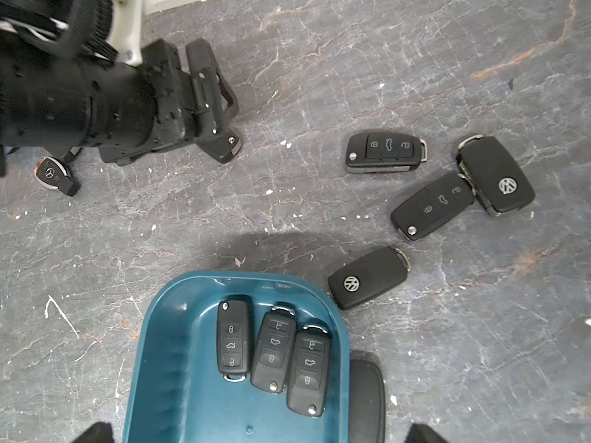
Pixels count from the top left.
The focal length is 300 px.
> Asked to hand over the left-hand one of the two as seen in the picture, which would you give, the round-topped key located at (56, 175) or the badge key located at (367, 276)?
The round-topped key
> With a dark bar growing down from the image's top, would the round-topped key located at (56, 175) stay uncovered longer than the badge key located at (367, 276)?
No
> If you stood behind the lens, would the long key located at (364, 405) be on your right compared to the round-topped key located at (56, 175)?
Yes
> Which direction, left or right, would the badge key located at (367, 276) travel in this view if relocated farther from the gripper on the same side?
Right
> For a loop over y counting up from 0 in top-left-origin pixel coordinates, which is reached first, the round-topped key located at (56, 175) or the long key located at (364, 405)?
The round-topped key
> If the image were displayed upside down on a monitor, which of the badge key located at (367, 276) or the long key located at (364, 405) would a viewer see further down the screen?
The badge key
